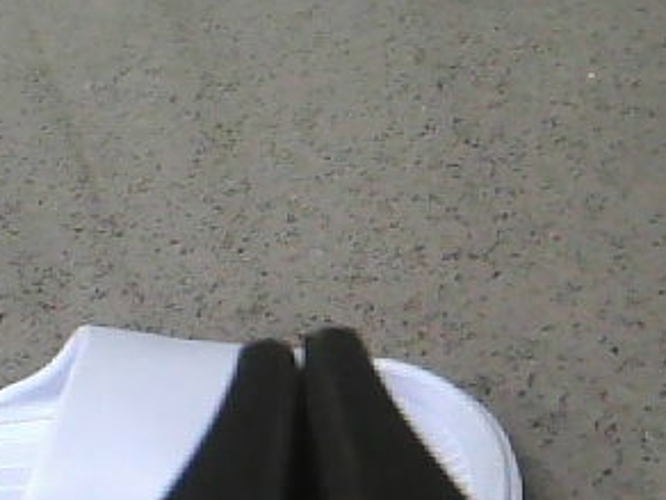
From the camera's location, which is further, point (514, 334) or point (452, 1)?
point (452, 1)

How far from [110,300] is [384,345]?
116 mm

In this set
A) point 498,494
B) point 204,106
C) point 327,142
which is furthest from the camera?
point 204,106

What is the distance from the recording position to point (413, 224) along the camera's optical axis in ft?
1.42

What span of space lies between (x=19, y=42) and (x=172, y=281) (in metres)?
0.26

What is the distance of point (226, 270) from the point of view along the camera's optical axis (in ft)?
1.43

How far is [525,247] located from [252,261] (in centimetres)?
10.5

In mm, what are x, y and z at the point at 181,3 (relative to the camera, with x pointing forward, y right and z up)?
(627, -87, 141)

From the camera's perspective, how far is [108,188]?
0.50 meters

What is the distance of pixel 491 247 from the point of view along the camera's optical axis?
413mm

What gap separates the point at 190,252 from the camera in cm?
45.0

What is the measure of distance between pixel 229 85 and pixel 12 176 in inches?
4.41

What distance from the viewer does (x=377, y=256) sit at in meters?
0.42

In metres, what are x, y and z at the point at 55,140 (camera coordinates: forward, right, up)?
(0.539, -0.135, 0.053)

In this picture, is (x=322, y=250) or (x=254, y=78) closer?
(x=322, y=250)

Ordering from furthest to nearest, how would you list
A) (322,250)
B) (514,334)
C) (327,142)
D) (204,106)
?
(204,106), (327,142), (322,250), (514,334)

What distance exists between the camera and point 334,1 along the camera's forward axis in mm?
587

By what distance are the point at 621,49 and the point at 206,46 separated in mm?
214

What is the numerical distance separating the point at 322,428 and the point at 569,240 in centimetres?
32.5

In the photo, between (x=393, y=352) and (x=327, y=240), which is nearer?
(x=393, y=352)

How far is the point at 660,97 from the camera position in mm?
461

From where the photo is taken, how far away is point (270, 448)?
9.1 cm

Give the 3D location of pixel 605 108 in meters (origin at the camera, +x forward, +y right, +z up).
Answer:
(0.462, 0.113, 0.059)
